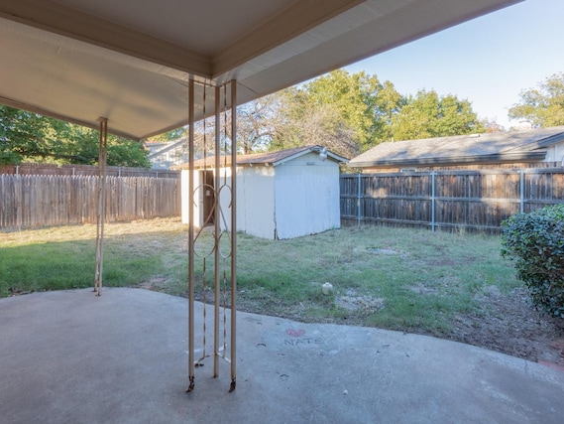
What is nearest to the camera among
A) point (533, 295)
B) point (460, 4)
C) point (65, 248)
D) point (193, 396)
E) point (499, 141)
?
point (460, 4)

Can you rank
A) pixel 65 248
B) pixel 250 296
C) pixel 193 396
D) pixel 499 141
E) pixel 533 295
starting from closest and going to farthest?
pixel 193 396 → pixel 533 295 → pixel 250 296 → pixel 65 248 → pixel 499 141

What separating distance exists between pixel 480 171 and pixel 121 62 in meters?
8.67

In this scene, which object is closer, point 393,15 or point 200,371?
point 393,15

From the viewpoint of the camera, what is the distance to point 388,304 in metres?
3.67

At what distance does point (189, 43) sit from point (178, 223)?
9401mm

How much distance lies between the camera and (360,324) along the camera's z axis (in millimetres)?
3147

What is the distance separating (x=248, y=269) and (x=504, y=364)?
3587 mm

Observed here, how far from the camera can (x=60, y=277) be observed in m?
4.64

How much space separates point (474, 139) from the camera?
12.5m

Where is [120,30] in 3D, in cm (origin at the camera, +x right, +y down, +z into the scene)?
(-75, -84, 158)

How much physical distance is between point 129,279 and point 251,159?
16.2 feet

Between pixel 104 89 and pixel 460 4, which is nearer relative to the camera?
pixel 460 4

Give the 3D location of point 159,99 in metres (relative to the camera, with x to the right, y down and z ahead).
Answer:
(-0.95, -0.86, 2.63)

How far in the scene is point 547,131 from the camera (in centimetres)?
1121

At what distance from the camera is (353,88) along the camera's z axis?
69.9 ft

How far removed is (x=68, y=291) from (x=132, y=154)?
11.3 metres

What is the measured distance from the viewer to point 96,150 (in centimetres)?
1308

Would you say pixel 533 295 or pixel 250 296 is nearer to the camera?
pixel 533 295

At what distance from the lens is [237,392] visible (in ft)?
6.66

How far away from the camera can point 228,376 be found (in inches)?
87.8

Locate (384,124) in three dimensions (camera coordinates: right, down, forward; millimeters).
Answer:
(6864, -5862, 22841)

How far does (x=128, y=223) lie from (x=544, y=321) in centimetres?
1024
